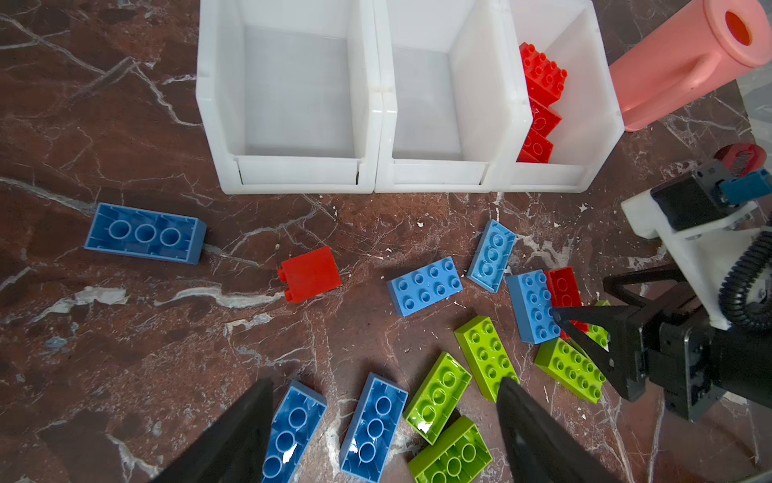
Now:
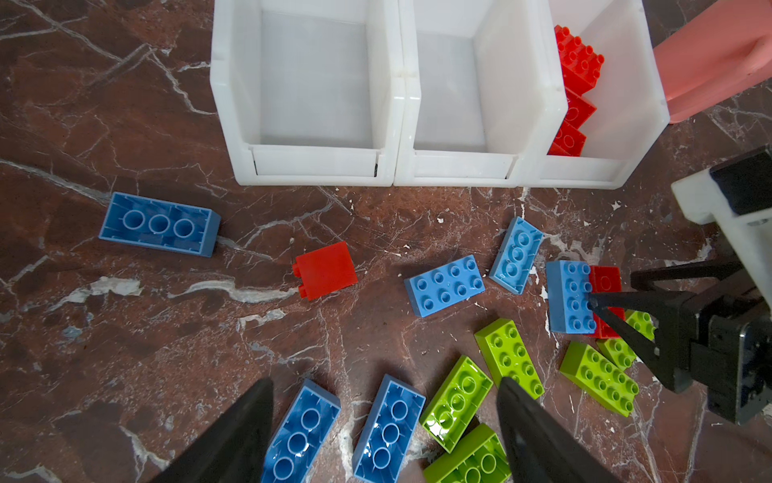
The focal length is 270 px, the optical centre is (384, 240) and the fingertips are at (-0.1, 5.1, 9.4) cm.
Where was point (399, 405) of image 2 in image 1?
[383, 401]
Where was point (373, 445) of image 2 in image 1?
[359, 440]
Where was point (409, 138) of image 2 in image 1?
[388, 148]
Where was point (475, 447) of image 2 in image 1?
[456, 438]
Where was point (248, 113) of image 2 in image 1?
[232, 124]
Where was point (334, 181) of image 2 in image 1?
[317, 189]
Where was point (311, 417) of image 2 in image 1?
[298, 416]
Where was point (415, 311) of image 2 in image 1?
[397, 311]
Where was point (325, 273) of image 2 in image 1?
[310, 277]
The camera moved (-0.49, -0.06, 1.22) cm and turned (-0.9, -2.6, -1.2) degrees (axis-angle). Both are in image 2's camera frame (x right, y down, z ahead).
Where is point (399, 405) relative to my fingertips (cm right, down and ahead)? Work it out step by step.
In image 1: (383, 401)
Lens distortion: small
Corrected for the turn = (383, 401) rotated by (0.9, 2.6, 1.2) degrees = (392, 395)
Shift in y = 395 - 405 = -10 px
Pixels from centre = 395 - 240 = 155 px
Depth = (focal length · move down - pixels from centre · move ahead) / shift = (270 · (-0.06) - 155 · 1.22) / (-10) = (-16.2 - 189.1) / (-10) = -205.3 / (-10) = 20.5 cm
Right of the camera ≈ 1.2 cm
Down from the camera ≈ 11.7 cm
Offset = (right, down, depth) - fingertips = (1.2, 11.7, 20.5) - (-0.1, 5.1, 9.4) = (1.3, 6.6, 11.1) cm
Would the fingertips close on that exact spot? no
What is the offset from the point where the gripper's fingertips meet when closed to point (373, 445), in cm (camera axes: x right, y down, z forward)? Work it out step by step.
In image 1: (359, 440)
Lens distortion: small
Corrected for the turn = (359, 440) rotated by (0.9, 2.6, 1.2) degrees = (367, 432)
Shift in y = 432 - 445 = -13 px
Pixels from centre = 432 - 240 = 192 px
Depth = (focal length · move down - pixels from centre · move ahead) / shift = (270 · (-0.06) - 192 · 1.22) / (-13) = (-16.2 - 234.24) / (-13) = -250.44 / (-13) = 19.3 cm
Right of the camera ≈ -0.8 cm
Down from the camera ≈ 13.7 cm
Offset = (right, down, depth) - fingertips = (-0.8, 13.7, 19.3) - (-0.1, 5.1, 9.4) = (-0.7, 8.6, 9.9) cm
Would the fingertips close on that exact spot? no
